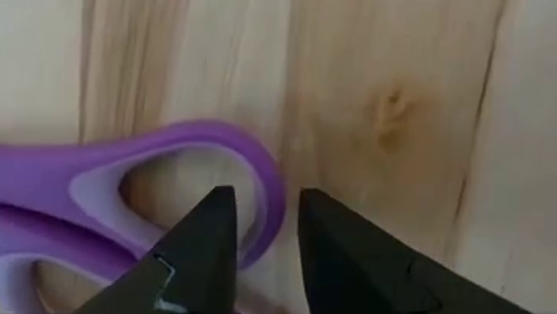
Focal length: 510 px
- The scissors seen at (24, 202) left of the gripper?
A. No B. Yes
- B
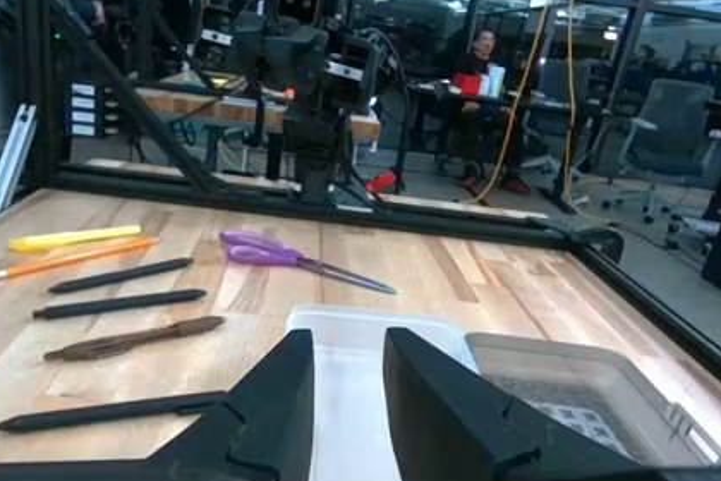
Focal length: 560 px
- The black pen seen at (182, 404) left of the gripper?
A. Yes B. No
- A
